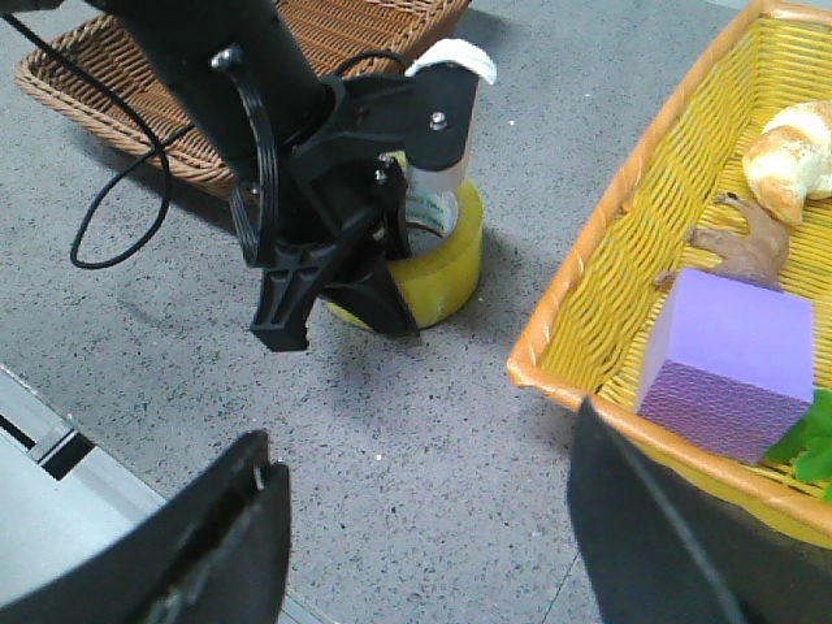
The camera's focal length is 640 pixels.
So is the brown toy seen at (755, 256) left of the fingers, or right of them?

right

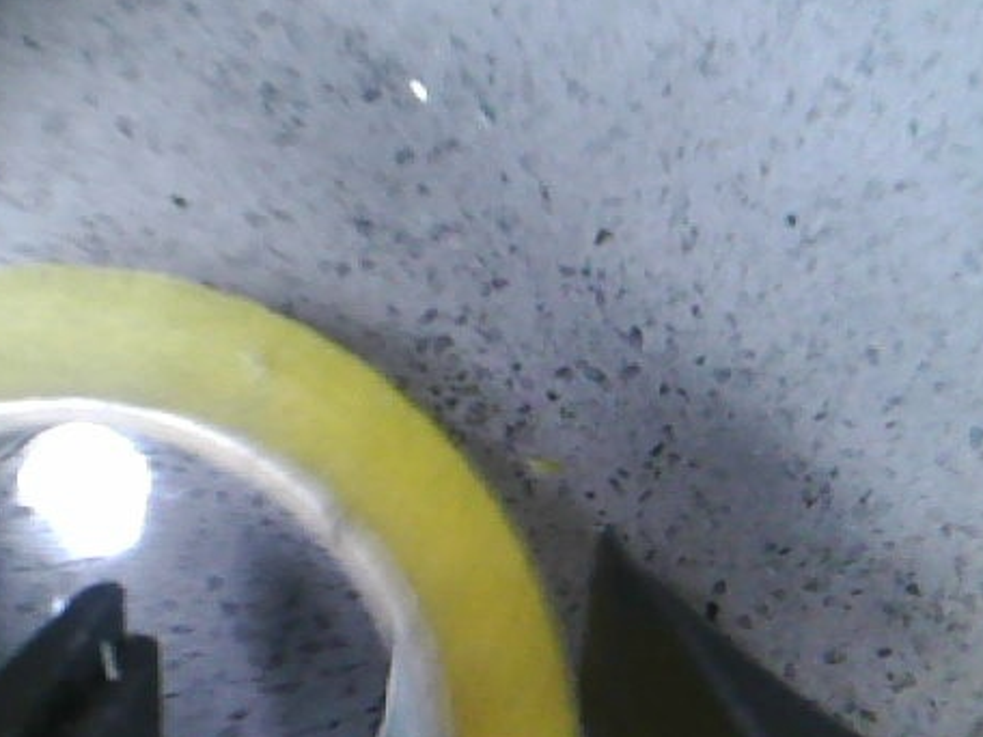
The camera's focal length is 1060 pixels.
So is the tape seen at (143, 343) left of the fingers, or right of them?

left

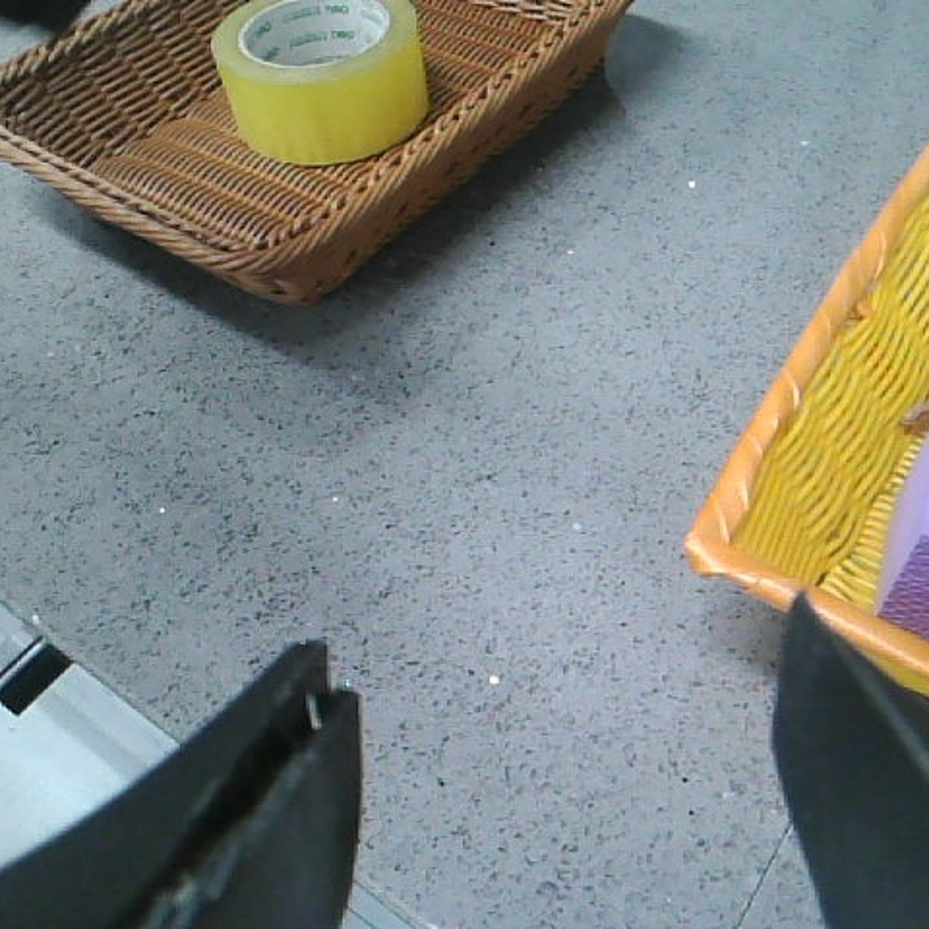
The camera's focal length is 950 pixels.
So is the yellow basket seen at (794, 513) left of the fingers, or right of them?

right

